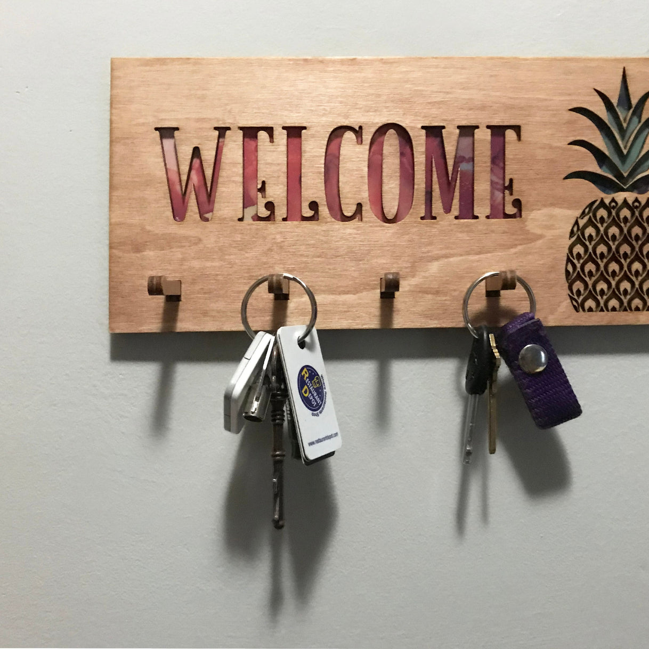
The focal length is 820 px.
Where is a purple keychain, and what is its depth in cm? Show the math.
Position in the image: (534, 363)
Edges: (487, 273), (563, 422)
Apparent size = √((563 - 487)² + (422 - 273)²) = 167 px
True size ≈ 7.3 cm
Distance = focal length · true size / apparent size = 820 · 7.3 / 167 = 35.8 cm
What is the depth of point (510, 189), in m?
0.37
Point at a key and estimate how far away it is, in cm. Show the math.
Position in the image: (278, 434)
Edges: (276, 345), (278, 528)
Apparent size = √((278 - 276)² + (528 - 345)²) = 183 px
True size ≈ 7.8 cm
Distance = focal length · true size / apparent size = 820 · 7.8 / 183 = 35.0 cm
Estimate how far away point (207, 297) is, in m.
0.37
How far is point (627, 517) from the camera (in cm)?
37.9
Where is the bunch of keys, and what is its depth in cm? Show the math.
Position in the image: (284, 394)
Edges: (270, 275), (282, 525)
Apparent size = √((282 - 270)² + (525 - 275)²) = 250 px
True size ≈ 10.6 cm
Distance = focal length · true size / apparent size = 820 · 10.6 / 250 = 34.8 cm
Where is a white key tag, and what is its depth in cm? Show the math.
Position in the image: (309, 394)
Edges: (294, 326), (323, 457)
Apparent size = √((323 - 294)² + (457 - 326)²) = 134 px
True size ≈ 5.7 cm
Distance = focal length · true size / apparent size = 820 · 5.7 / 134 = 34.9 cm
